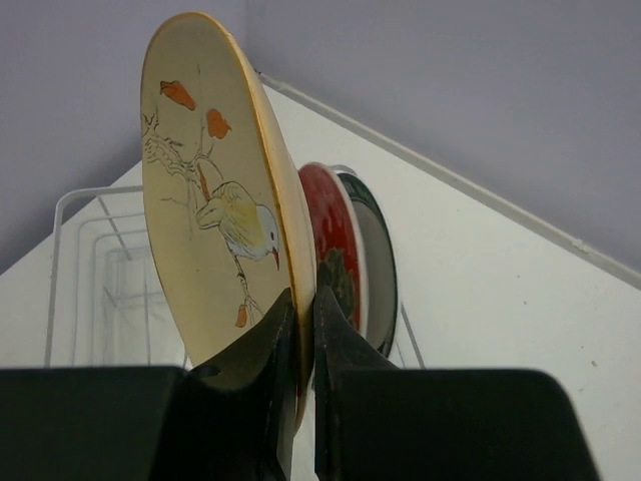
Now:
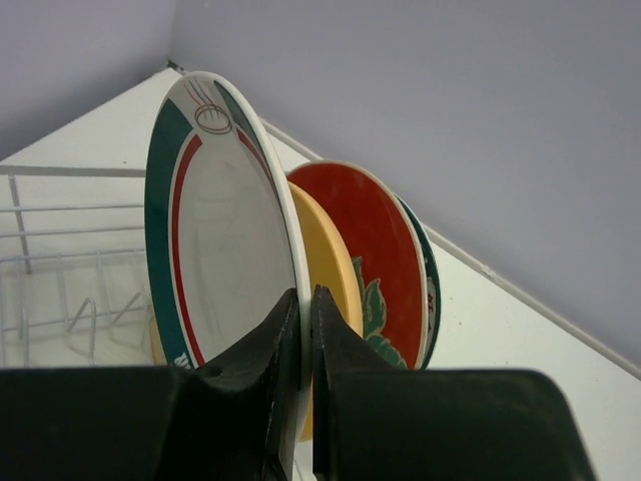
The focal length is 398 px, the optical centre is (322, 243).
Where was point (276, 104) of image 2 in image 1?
[337, 91]
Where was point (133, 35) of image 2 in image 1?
hidden
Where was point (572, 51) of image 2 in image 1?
out of view
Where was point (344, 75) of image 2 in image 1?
[390, 54]
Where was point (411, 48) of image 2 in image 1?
[449, 16]
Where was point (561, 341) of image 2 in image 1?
out of view
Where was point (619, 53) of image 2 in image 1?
out of view
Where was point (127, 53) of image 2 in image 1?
hidden
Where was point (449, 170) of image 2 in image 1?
[516, 138]
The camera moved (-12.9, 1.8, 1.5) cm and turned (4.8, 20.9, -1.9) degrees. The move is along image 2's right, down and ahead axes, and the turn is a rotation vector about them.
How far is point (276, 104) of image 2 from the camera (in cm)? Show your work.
Match in image 1: (337, 91)
Lens distortion: small
With the camera's turn undone = (337, 91) rotated by (-4.8, -20.9, 1.9) degrees = (193, 120)
Parallax in x = 193 - 276 = -83 px
Pixels from centre = 193 - 322 = -129 px
Depth = (focal length * move right - pixels from centre * move ahead) / parallax = (398 * (-12.9) - (-129) * 1.5) / (-83) = (-5134.2 - (-193.5)) / (-83) = -4940.7 / (-83) = 59.5 cm
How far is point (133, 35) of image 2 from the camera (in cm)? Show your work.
Match in image 1: hidden, so can't triangulate
Depth ≈ 49.9 cm
